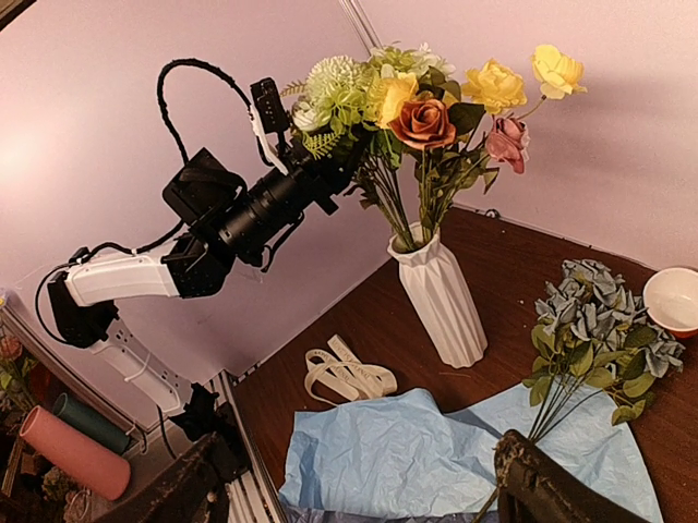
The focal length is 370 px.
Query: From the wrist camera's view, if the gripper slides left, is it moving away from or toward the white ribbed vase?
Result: away from
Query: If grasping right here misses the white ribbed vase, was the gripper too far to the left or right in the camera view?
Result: left
